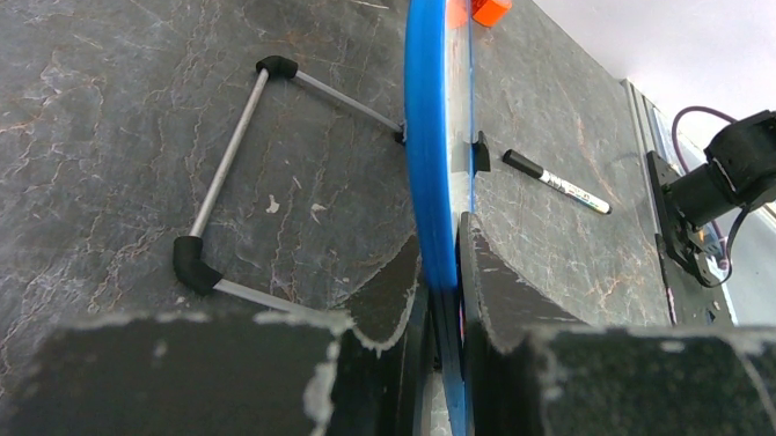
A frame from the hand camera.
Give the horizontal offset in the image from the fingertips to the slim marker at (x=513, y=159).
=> right 52 mm
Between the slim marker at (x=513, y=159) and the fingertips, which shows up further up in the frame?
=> the slim marker at (x=513, y=159)
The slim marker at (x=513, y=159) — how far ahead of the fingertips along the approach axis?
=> roughly 191 mm
